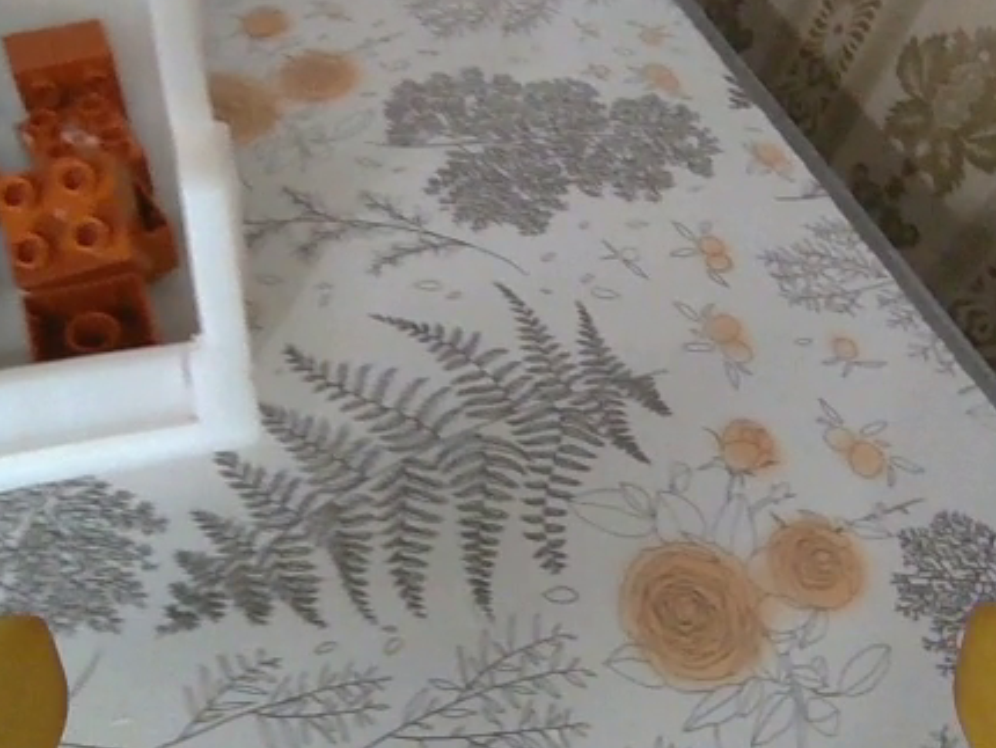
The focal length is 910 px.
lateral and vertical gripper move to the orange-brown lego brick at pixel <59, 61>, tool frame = 14.2 cm to the left, 2.3 cm up.
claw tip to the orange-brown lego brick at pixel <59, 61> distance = 27.2 cm.
